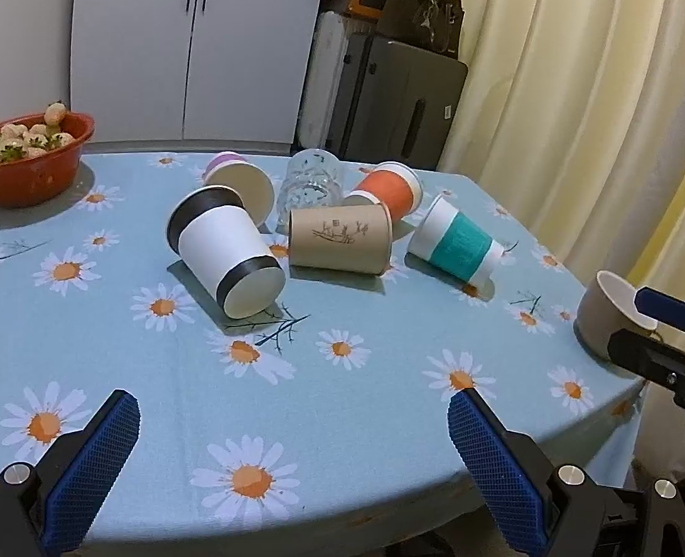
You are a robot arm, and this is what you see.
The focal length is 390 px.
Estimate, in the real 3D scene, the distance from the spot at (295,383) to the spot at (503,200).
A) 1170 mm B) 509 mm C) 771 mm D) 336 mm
A)
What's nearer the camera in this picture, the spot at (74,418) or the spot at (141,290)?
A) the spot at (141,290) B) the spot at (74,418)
B)
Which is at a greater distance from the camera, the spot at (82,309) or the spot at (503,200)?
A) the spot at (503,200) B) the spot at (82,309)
A)
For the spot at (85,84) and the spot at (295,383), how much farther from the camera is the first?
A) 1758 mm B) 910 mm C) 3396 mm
B)
